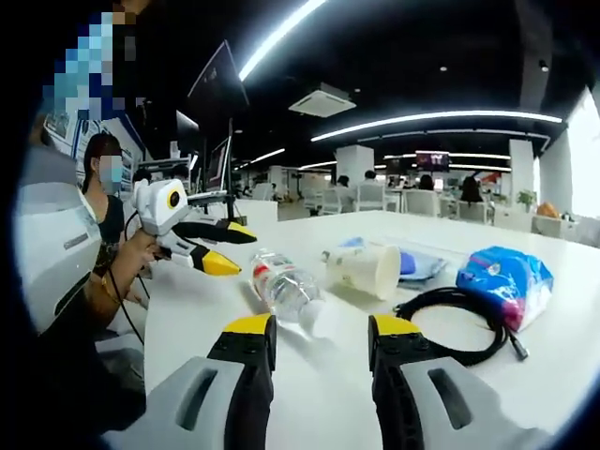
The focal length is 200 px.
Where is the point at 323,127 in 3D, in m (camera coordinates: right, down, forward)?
(0.102, -2.623, 4.690)

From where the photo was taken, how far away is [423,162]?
3.008 m

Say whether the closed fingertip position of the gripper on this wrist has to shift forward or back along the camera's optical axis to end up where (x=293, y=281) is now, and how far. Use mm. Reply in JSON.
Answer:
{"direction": "forward", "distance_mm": 64}

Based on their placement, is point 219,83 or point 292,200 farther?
point 292,200

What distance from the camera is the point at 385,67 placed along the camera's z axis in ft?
7.062

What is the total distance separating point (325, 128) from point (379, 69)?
2615 millimetres

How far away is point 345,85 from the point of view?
9.245ft

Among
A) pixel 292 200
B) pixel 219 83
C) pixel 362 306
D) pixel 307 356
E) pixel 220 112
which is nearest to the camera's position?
pixel 307 356

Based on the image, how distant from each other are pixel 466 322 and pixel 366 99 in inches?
163.87

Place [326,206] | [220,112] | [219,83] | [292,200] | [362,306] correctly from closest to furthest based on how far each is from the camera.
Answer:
[362,306], [219,83], [220,112], [326,206], [292,200]

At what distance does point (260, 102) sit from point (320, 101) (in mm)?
1239

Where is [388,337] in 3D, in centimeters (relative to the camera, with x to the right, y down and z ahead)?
(3.2, 5.1, 7.9)

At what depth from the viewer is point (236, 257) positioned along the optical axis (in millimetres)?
404

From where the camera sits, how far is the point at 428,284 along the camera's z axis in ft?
0.874

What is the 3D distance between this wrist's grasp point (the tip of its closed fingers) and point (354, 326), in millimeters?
84

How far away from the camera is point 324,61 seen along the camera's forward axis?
84.14 inches

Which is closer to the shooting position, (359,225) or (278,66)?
(359,225)

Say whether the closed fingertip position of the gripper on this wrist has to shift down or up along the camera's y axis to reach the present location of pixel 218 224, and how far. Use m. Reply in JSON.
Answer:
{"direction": "up", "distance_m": 0.061}

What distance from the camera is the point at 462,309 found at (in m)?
0.188

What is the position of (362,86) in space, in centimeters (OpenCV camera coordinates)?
(75.0, -251.1, 282.3)

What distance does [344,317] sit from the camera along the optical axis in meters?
0.209

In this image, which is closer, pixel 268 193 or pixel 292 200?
pixel 268 193

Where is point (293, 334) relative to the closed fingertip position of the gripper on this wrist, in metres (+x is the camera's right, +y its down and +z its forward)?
(-0.038, 0.052, 0.052)

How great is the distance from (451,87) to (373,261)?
392.4cm

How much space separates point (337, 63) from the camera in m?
2.176

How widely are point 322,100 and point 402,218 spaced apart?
3075 mm

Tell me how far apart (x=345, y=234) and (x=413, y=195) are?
7.701ft
